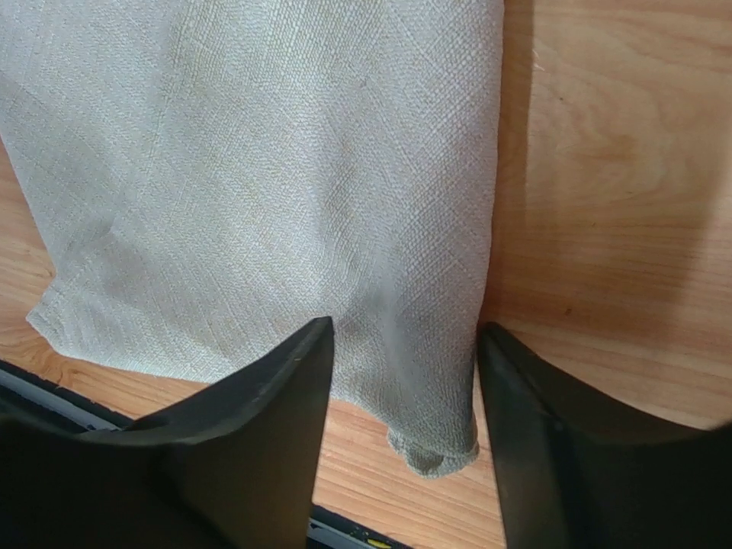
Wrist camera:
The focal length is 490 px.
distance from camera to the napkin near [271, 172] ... 15.9 centimetres
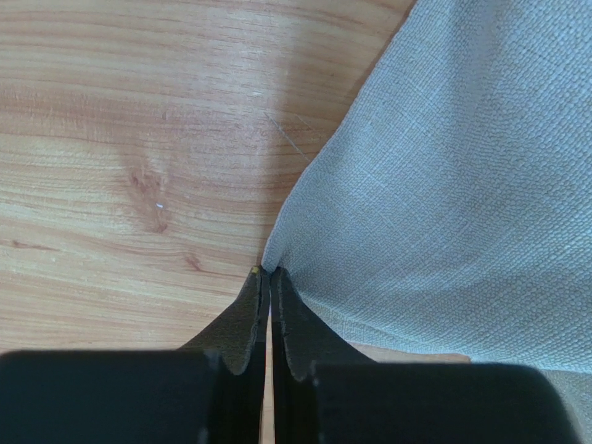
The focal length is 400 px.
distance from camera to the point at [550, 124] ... 11.0 centimetres
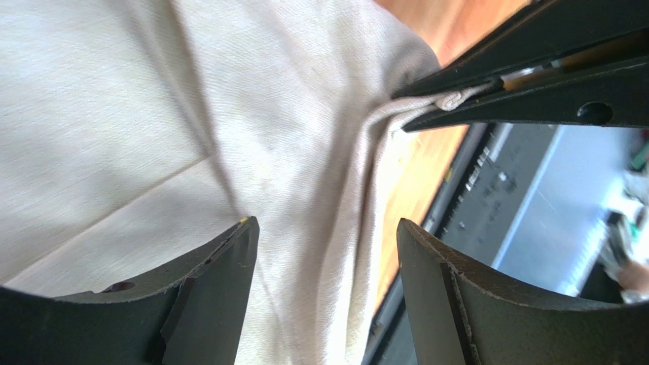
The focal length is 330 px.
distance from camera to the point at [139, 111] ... 12.3 centimetres
